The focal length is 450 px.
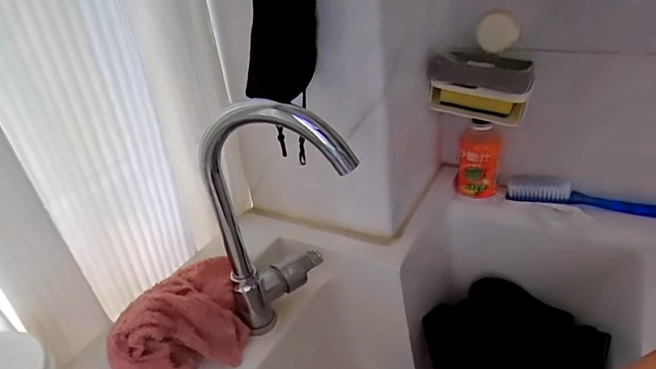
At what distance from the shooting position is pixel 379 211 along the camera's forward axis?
2.292 feet

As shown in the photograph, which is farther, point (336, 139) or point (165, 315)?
point (165, 315)

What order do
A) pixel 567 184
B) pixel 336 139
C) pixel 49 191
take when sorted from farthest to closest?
pixel 567 184 → pixel 49 191 → pixel 336 139

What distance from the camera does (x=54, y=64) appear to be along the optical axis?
0.468m

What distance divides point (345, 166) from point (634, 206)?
0.496m

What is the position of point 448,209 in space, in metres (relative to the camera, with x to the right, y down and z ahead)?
(0.202, 0.041, 0.747)

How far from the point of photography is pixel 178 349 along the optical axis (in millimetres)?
528

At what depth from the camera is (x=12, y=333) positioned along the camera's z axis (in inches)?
17.98

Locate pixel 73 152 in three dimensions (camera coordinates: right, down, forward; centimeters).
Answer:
(-29.4, -3.7, 51.4)

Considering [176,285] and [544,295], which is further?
[544,295]

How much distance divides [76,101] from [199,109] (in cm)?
17.1

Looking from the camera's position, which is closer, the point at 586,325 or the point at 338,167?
the point at 338,167

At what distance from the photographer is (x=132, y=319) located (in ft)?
1.564

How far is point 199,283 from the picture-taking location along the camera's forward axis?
23.19 inches

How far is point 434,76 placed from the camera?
0.626 metres

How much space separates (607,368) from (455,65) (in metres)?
0.492

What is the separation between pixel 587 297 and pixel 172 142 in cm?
66.6

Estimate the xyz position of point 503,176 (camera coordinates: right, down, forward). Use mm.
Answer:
(284, -13, 720)

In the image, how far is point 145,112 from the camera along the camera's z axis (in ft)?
1.781

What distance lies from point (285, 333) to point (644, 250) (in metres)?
0.514

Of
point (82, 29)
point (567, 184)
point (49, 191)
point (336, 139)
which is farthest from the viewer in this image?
point (567, 184)

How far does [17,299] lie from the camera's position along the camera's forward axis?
47.0 centimetres

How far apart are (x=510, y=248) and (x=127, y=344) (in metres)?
0.565
